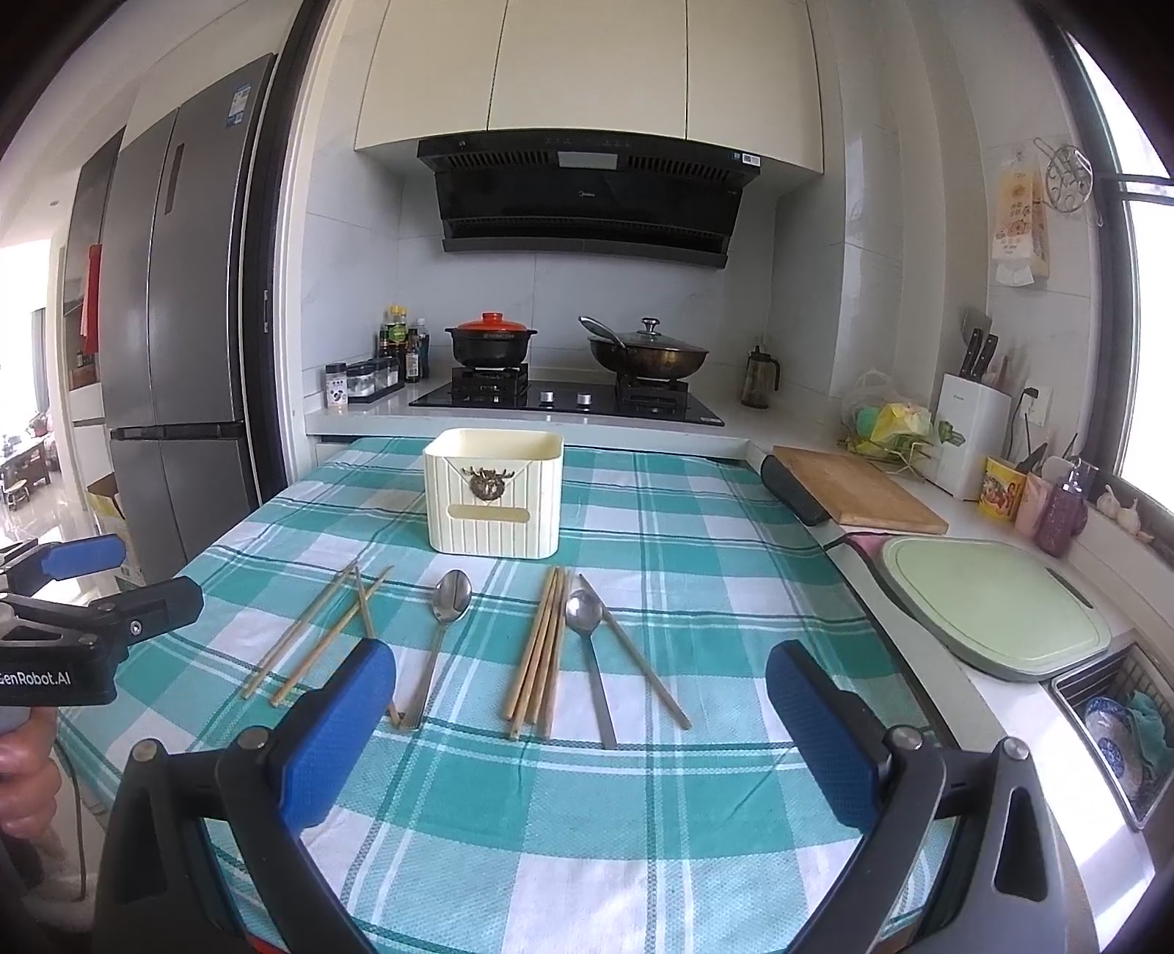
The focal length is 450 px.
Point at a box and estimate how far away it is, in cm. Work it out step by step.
Location: (491, 485)
Endpoints: (426, 489), (561, 496)
Apparent span = sqrt((561 - 426)**2 + (496 - 489)**2) = 135 px
True span ~ 15.5 cm
Distance = focal length * true span / apparent span = 450 * 15.5 / 135 = 51.7 cm
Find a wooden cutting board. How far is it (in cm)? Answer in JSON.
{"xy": [850, 488], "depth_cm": 60.5}
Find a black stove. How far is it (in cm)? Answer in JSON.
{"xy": [507, 389], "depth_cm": 111.8}
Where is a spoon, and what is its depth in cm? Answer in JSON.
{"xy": [454, 591], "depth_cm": 43.0}
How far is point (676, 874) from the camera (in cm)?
19.8
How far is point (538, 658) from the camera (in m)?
0.373
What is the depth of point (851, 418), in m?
0.889
